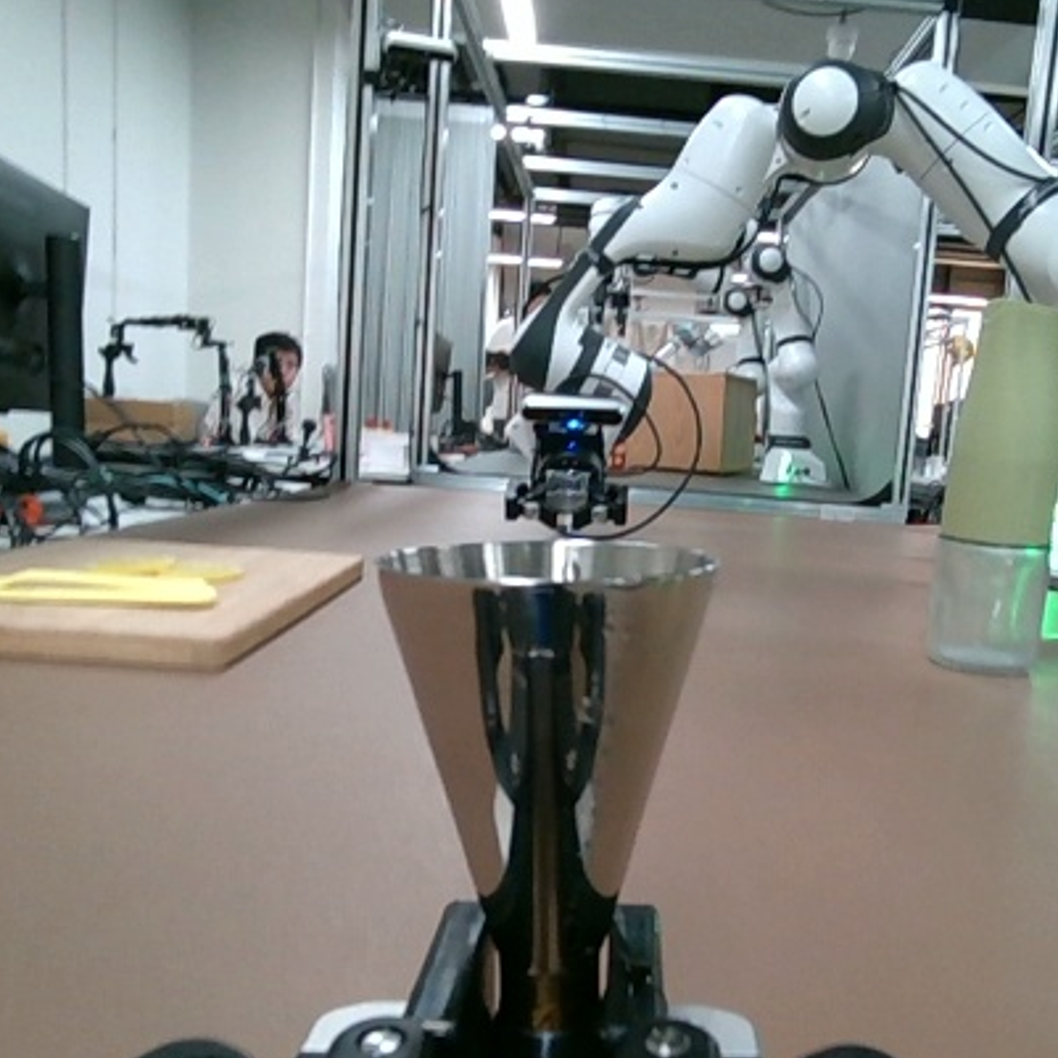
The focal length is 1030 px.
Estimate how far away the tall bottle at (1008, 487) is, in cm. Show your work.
Real size ≈ 6.5 cm
Edge pixels: (948, 480), (1055, 493)
Apparent size = √((1055 - 948)² + (493 - 480)²) = 108 px
Depth = focal length · real size / apparent size = 1030 · 6.5 / 108 = 62.0 cm
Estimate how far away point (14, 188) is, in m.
1.29
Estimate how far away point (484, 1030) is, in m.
0.14
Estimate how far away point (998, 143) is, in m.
1.04
